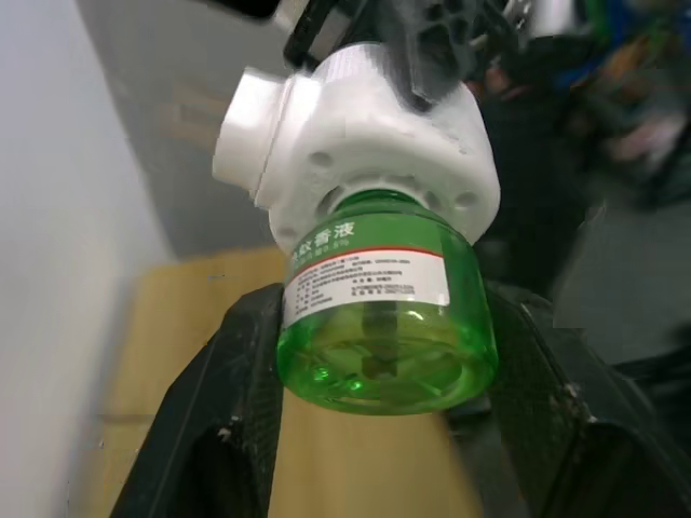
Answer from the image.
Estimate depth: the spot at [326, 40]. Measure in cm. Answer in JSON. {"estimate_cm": 13.9}
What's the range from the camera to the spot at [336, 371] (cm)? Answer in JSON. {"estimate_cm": 7.7}
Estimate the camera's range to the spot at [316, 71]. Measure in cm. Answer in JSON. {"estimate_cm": 10.8}
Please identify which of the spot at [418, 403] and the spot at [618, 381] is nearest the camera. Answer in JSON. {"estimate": "spot at [618, 381]"}
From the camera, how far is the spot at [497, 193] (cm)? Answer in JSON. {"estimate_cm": 9.4}
